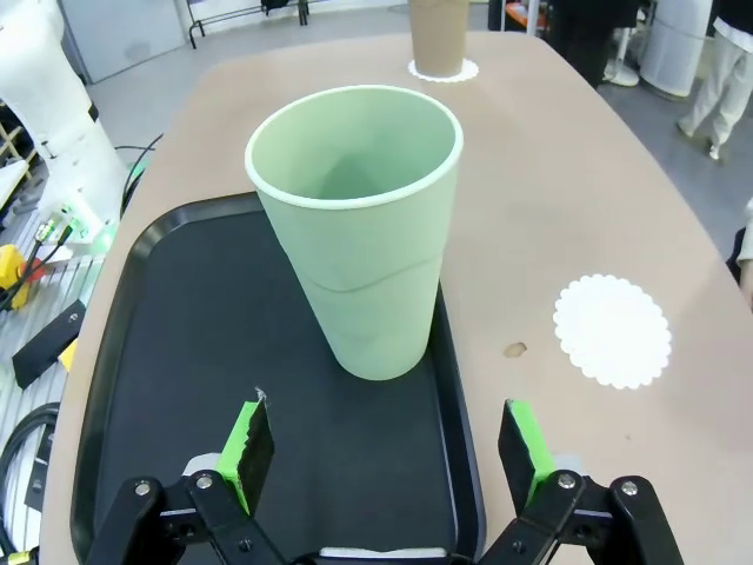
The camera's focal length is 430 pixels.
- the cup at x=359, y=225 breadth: 7.4 cm
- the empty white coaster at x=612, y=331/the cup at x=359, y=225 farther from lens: the empty white coaster
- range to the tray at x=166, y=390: 27.2 cm
